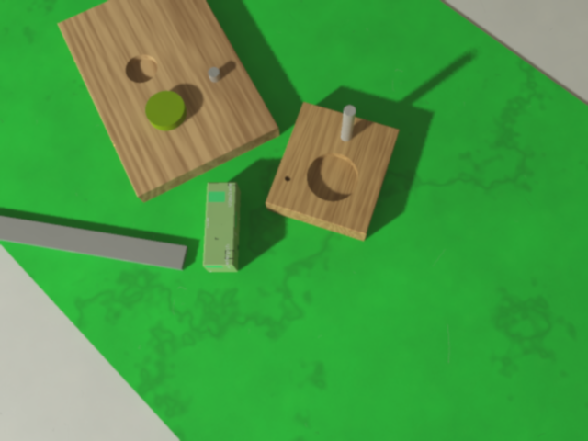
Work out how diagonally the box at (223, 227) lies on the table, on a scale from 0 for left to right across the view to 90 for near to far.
approx. 90 deg
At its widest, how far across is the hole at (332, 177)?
approx. 1.4in
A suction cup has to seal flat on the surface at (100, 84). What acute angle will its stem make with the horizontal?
approx. 90 deg
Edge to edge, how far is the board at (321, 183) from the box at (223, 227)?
approx. 0.8in
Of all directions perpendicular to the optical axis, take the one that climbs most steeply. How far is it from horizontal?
approx. 17 deg
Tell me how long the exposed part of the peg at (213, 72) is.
approx. 0.3in
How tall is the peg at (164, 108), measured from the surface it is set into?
approx. 0.3in
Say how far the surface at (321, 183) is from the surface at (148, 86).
approx. 5.8in
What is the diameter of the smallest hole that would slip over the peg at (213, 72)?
approx. 0.3in
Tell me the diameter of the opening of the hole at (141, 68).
approx. 1.0in
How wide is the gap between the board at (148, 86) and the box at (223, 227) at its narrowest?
approx. 0.7in
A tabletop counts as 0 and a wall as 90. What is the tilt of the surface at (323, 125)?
approx. 0 deg
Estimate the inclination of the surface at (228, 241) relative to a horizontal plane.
approx. 1 deg
